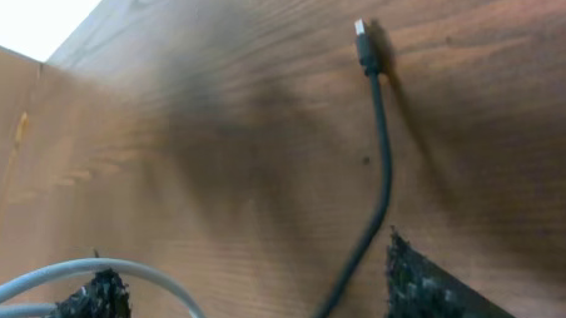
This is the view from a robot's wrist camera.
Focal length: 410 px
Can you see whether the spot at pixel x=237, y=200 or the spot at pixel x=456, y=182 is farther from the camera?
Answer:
The spot at pixel x=237, y=200.
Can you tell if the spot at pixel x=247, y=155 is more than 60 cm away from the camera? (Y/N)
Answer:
N.
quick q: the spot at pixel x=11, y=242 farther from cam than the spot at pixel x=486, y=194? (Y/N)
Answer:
Y.
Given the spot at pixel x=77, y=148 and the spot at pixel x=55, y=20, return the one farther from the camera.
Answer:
The spot at pixel x=55, y=20.
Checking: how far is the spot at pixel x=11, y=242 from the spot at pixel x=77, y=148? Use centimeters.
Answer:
Approximately 25.5 cm.
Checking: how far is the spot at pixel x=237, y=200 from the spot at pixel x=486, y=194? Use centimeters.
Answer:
Approximately 15.1 cm.
